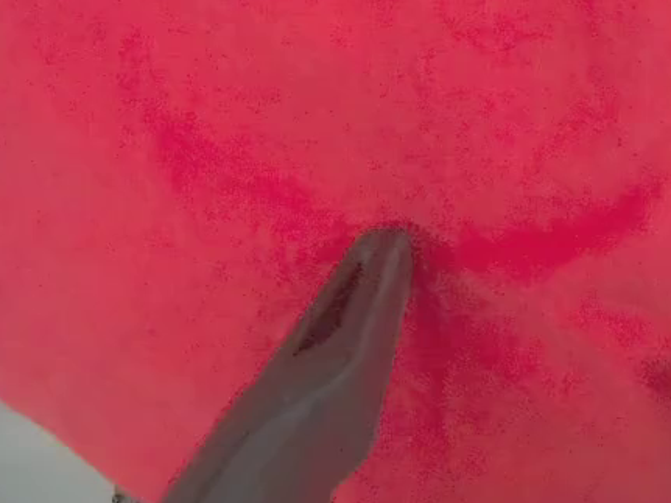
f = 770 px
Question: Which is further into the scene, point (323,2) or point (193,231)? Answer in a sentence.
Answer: That's point (193,231).

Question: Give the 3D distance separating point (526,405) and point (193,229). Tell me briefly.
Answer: Close to 6.6 centimeters.

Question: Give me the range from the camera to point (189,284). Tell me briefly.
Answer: 14.7 centimeters, roughly.

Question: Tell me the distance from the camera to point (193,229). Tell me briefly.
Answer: About 14.2 centimeters.

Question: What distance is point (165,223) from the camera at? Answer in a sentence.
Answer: Its depth is about 14.7 centimeters.

